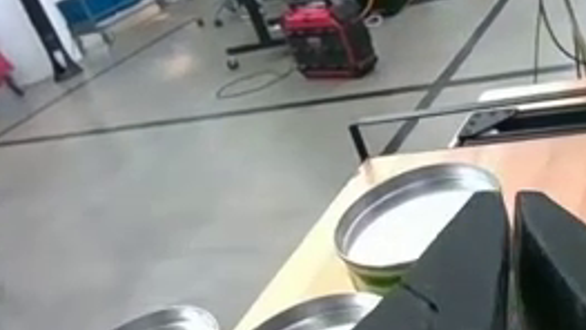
Operator: farther from camera: point column 237, row 94 or point column 208, row 168?
Robot: Point column 237, row 94
Operator: Estimate the distance between the camera and point column 408, row 94. (in cm) No need to be exact.
Robot: Approx. 339 cm
Operator: Who is nearer to the camera, point column 23, row 172 or point column 54, row 268?
Robot: Point column 54, row 268
Operator: Determine whether point column 424, row 99 is positioned at a distance of less than 200 cm from the camera.
Robot: No
Operator: Quick one: depth of point column 206, row 282 (cm)? No need to be exact.
Robot: Approx. 260 cm
